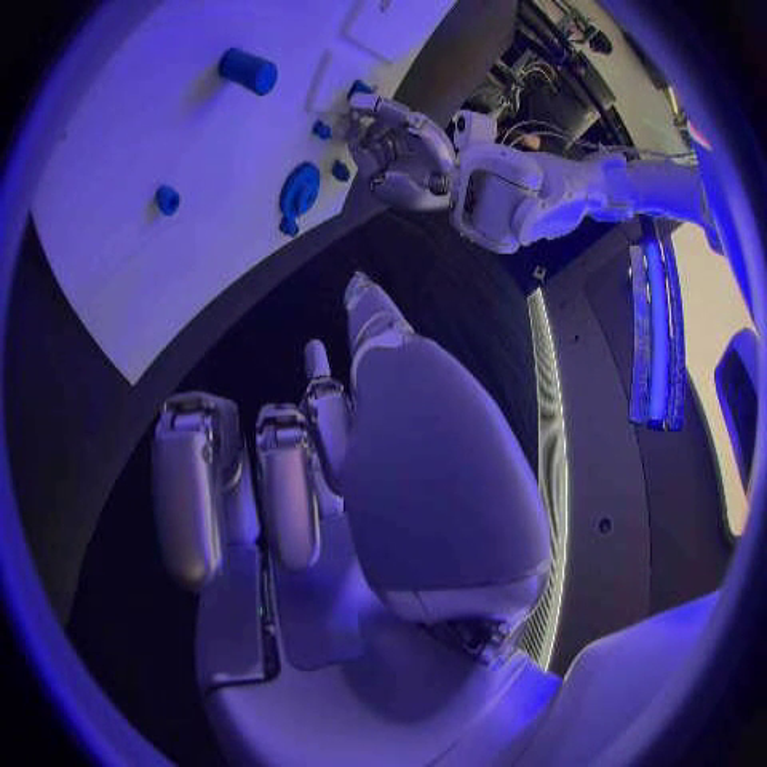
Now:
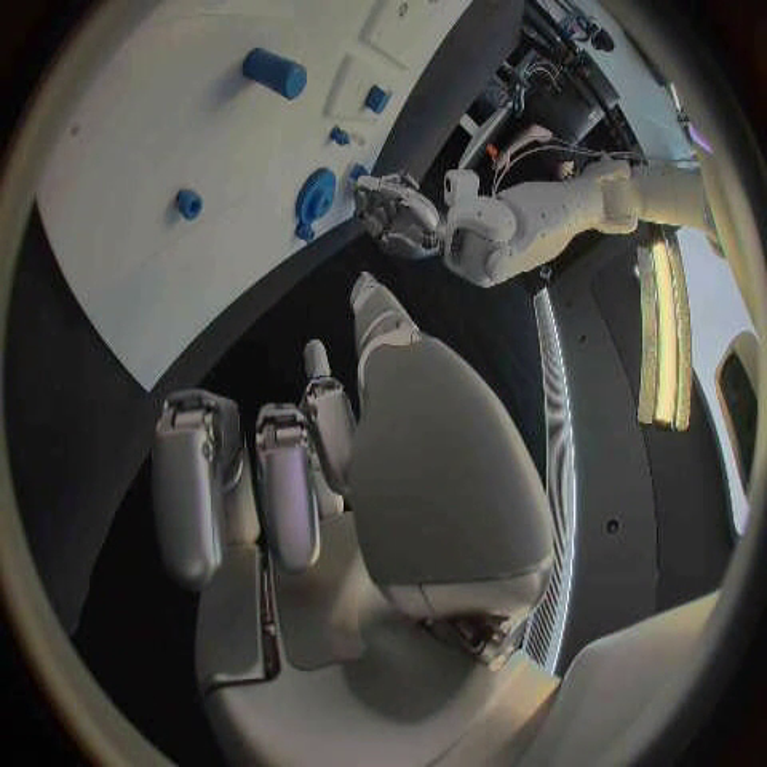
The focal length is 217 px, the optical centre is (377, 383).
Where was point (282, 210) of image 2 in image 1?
[264, 204]
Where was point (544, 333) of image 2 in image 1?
[537, 333]
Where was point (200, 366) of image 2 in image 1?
[185, 362]
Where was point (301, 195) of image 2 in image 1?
[284, 190]
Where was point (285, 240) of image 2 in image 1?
[269, 235]
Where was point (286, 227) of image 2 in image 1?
[270, 222]
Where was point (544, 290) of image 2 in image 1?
[537, 290]
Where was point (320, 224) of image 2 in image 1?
[305, 220]
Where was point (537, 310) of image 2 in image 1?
[531, 311]
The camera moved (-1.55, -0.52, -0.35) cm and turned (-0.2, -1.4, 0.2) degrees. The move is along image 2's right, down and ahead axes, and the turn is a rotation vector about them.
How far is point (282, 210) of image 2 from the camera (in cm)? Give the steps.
Match in image 1: (264, 204)
Lens distortion: too large to triangulate
Estimated depth: about 19.1 cm
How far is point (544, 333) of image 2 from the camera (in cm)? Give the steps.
Match in image 1: (537, 333)
Lens distortion: too large to triangulate
Estimated depth: about 197.7 cm
